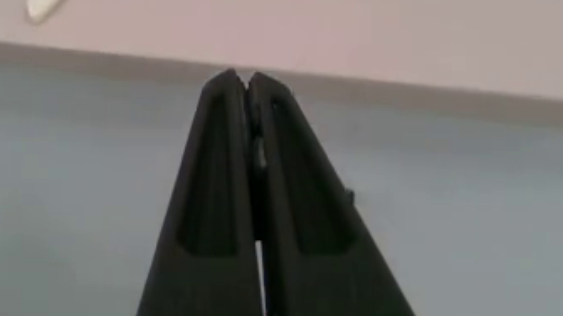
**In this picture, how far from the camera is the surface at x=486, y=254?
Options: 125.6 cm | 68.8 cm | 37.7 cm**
37.7 cm

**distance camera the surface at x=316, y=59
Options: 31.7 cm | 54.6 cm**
31.7 cm

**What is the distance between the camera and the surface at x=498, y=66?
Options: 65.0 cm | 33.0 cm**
33.0 cm

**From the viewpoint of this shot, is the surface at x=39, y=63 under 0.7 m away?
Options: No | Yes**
Yes

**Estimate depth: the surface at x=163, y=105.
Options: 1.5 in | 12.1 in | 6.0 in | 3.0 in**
12.1 in

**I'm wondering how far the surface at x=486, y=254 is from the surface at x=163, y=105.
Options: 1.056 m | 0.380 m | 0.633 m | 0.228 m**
0.228 m

